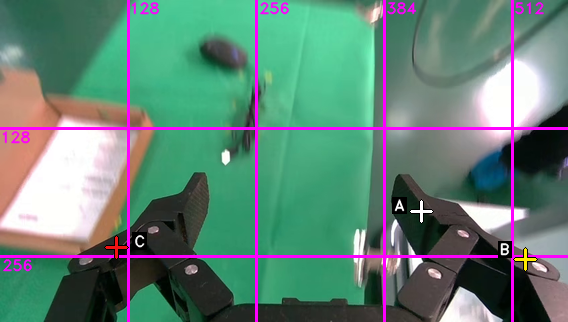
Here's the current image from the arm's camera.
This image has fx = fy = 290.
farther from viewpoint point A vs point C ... point A
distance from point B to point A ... 4 cm
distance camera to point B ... 9 cm
